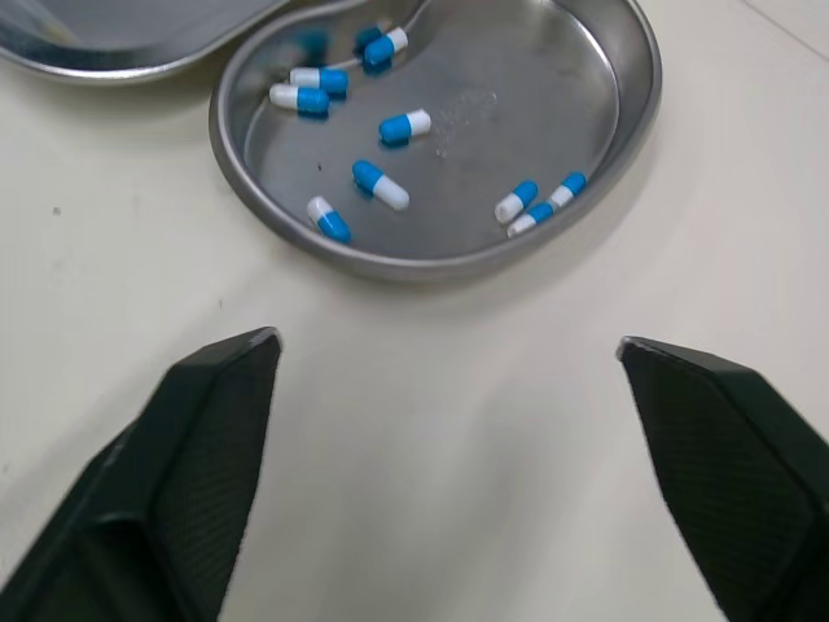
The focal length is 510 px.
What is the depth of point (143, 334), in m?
0.151
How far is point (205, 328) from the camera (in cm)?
15.4
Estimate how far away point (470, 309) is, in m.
0.170
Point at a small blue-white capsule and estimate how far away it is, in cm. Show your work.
Position in the image: (308, 100)
Opposite edges: (269, 94), (329, 103)
Size in pixels = sqrt((329 - 269)^2 + (103 - 94)^2) = 61 px
Actual size ≈ 2.1 cm
Distance from the camera = focal length * actual size / size in pixels = 510 * 2.1 / 61 = 17.6 cm
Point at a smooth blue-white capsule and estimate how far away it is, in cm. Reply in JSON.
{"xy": [398, 128], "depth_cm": 18.6}
